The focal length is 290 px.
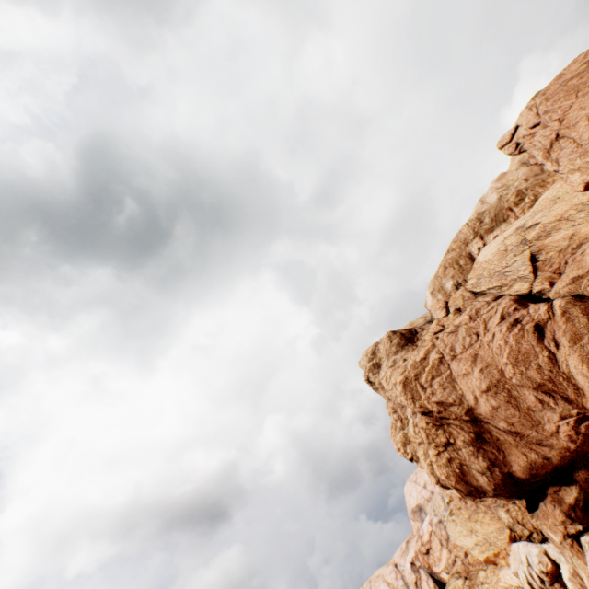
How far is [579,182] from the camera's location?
23.4m

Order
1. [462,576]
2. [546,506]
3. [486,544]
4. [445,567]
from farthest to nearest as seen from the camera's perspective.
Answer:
1. [445,567]
2. [462,576]
3. [486,544]
4. [546,506]

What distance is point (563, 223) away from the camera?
23828 mm

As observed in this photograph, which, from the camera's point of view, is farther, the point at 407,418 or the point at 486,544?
the point at 486,544

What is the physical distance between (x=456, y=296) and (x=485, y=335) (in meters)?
11.9

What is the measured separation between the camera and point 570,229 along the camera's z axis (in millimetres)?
23359

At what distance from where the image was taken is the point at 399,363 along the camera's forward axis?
3544cm

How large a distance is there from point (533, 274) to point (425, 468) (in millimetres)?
19495

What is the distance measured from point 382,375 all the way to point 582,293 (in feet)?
75.8

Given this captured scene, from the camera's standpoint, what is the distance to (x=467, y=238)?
34.7m

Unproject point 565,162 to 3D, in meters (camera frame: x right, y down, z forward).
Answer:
(23.31, -11.36, 25.33)

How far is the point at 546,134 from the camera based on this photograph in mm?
27062

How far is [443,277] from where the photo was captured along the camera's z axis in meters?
36.1

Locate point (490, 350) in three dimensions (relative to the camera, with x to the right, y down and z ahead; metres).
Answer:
(14.84, 4.22, 22.34)

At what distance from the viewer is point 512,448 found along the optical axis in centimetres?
2180

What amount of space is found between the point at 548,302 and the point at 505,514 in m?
59.6

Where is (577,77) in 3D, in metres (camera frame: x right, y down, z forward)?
(23.57, -18.05, 24.53)

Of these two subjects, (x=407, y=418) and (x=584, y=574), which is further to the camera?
(x=584, y=574)

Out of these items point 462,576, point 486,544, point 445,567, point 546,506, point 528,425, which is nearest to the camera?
point 528,425

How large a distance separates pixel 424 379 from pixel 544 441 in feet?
27.9

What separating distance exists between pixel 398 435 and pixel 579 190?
27115 mm

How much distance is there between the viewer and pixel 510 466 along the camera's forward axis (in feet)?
71.8

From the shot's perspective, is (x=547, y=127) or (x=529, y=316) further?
(x=547, y=127)
